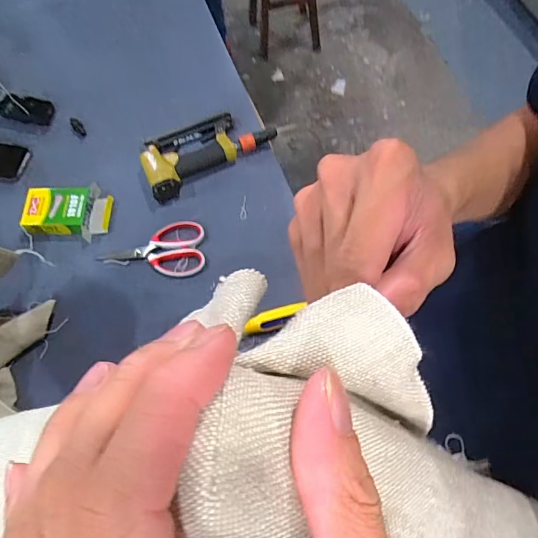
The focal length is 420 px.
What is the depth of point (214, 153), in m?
0.774
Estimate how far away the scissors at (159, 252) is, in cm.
73.5
